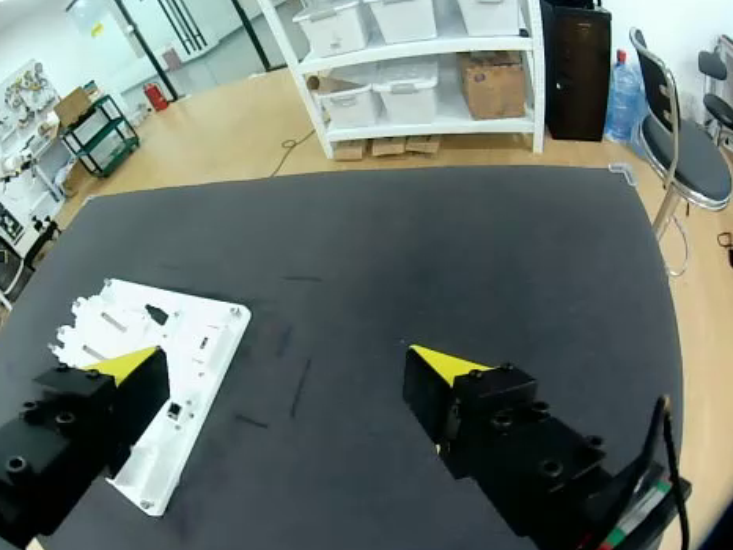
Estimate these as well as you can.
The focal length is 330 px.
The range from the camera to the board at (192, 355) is 32.0 cm.
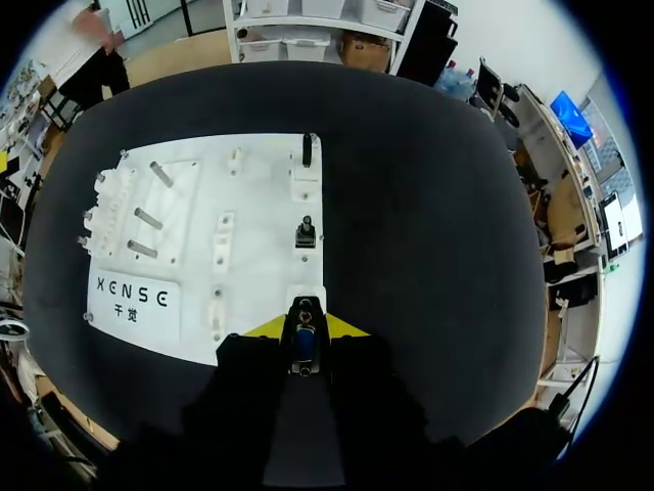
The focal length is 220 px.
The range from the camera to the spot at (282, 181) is 21.7 cm.
